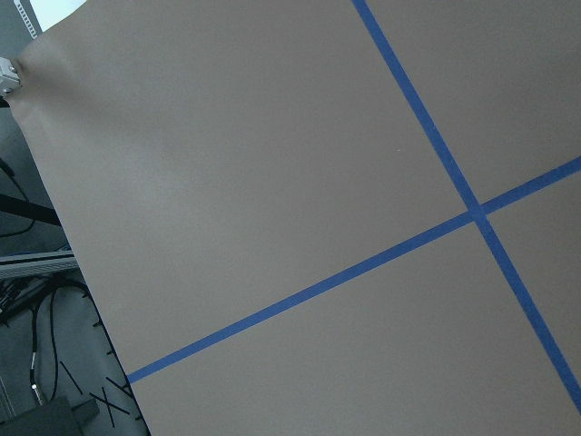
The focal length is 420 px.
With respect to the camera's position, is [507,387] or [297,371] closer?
[507,387]

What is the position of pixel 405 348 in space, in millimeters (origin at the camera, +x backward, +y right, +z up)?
(-371, 100, -112)

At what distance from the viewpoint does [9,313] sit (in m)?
1.44

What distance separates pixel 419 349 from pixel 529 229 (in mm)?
135

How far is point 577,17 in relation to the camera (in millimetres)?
330

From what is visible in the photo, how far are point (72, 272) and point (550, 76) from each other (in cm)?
139.7

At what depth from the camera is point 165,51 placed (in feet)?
1.44

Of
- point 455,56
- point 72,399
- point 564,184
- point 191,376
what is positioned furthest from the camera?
point 72,399

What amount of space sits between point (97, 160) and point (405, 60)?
335mm

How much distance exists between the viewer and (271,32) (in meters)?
0.41

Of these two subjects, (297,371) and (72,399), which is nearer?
(297,371)

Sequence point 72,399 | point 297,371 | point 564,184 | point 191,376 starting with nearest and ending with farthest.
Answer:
point 564,184
point 297,371
point 191,376
point 72,399

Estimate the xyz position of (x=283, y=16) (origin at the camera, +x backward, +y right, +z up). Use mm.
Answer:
(-401, -7, 194)

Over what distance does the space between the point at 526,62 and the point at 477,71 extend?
0.04 m

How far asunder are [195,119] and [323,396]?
0.975 ft

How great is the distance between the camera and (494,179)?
1.145 feet

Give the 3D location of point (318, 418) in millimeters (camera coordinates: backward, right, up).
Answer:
(-395, 25, -185)

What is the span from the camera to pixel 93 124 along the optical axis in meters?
0.47

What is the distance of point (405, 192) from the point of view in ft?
1.21

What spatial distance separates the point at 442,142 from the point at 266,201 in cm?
16.7

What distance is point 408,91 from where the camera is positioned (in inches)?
14.52

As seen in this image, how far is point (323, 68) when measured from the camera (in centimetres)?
39.0

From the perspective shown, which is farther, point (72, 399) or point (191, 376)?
point (72, 399)
